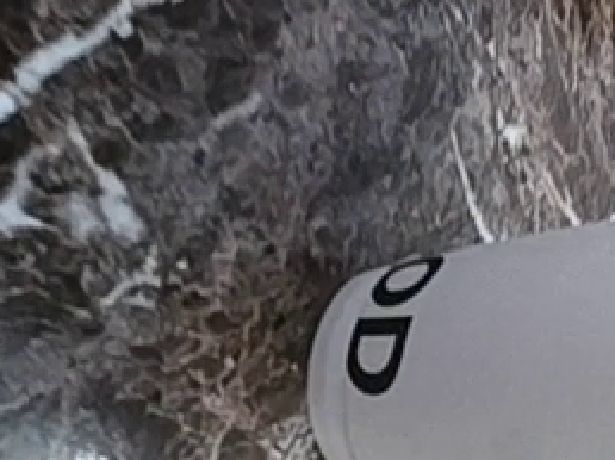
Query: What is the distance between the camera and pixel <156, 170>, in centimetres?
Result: Approx. 17.2 cm.
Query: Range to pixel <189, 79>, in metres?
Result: Approx. 0.180 m.
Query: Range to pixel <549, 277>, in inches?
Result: Approx. 6.1 in.
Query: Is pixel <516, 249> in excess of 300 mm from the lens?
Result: No.
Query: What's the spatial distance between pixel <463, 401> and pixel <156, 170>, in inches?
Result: Approx. 3.2 in.
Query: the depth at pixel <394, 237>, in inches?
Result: Approx. 9.0 in.
